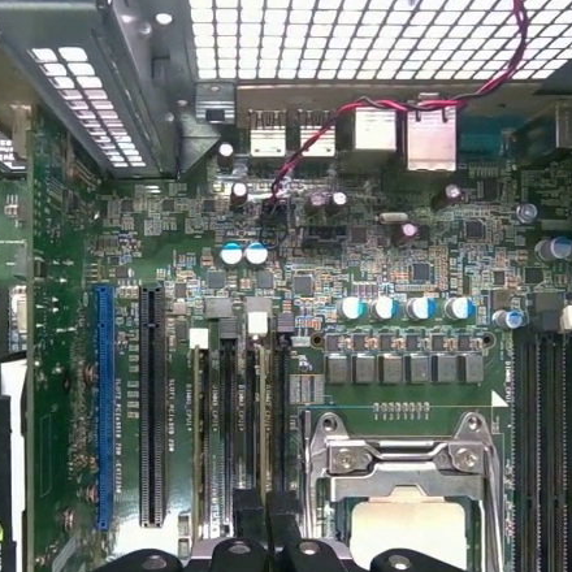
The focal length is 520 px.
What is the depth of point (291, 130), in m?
0.189
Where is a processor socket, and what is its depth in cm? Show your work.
Pixel: (408, 536)
Edge pixels: (306, 498), (502, 498)
Apparent size = 502 - 306 = 196 px
Actual size ~ 7.7 cm
Distance = focal length * actual size / apparent size = 520 * 7.7 / 196 = 20.4 cm
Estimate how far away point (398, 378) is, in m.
0.196
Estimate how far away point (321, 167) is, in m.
0.195
